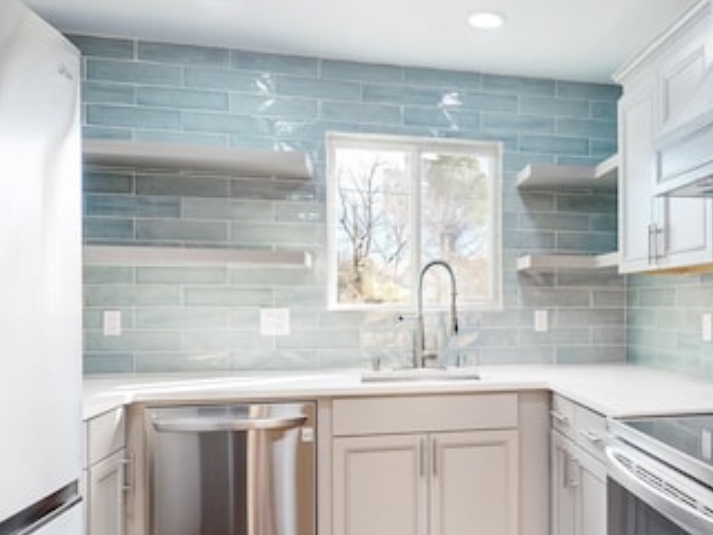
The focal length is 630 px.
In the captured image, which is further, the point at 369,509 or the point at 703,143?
the point at 369,509

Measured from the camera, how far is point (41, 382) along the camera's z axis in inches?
50.8

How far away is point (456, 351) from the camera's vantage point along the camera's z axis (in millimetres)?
3149

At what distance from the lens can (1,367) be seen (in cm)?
118

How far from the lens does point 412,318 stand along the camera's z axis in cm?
315

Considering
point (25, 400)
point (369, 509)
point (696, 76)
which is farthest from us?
point (369, 509)

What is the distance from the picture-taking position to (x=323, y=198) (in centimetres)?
319

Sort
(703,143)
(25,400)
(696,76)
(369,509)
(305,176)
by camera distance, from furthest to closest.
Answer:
(305,176)
(369,509)
(696,76)
(703,143)
(25,400)

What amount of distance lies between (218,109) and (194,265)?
76 centimetres

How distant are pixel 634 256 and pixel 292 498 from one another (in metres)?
1.68

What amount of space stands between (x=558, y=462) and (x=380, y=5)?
1.96 metres

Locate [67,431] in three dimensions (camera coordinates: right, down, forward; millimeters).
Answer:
(-561, 336, 1396)

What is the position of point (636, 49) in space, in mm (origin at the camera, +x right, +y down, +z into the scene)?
(1302, -1011, 2795)

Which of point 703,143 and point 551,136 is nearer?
point 703,143

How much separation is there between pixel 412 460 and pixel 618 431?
985mm

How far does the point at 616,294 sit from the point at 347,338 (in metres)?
1.44

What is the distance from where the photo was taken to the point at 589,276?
10.5 feet

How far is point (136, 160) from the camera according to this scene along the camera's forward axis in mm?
2946

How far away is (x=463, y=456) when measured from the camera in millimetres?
2478

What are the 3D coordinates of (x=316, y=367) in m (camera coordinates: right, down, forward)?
(-0.17, 0.49, 3.14)

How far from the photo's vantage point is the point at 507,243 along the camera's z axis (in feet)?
10.6

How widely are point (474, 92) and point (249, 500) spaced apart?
2.19 meters

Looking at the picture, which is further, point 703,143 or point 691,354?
point 691,354
